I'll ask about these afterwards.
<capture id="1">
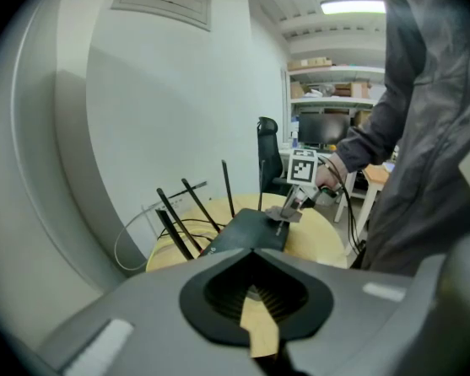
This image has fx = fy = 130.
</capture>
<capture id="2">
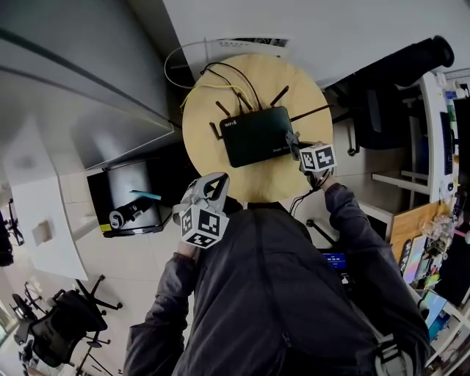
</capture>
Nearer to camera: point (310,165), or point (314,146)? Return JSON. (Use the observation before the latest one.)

{"answer": "point (310,165)"}

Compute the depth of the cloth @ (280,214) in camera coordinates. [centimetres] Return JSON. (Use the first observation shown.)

{"answer_cm": 35.4}

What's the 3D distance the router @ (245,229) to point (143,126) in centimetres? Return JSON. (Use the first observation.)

{"answer_cm": 49.1}

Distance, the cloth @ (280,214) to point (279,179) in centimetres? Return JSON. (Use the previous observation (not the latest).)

{"answer_cm": 64.6}

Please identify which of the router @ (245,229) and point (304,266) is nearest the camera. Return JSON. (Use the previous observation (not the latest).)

{"answer": "point (304,266)"}

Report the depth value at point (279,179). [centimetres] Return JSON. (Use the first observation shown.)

{"answer_cm": 94.8}

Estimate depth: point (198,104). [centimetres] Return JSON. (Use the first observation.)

{"answer_cm": 51.3}

